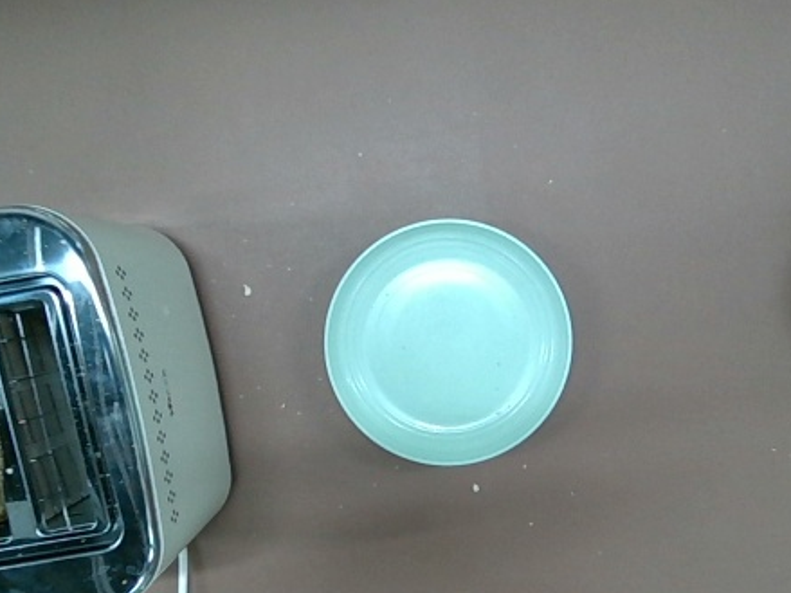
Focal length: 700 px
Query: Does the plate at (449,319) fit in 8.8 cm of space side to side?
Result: Nope
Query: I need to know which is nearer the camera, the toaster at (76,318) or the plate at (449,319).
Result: toaster
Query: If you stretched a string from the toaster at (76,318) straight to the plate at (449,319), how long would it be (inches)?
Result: 11.1
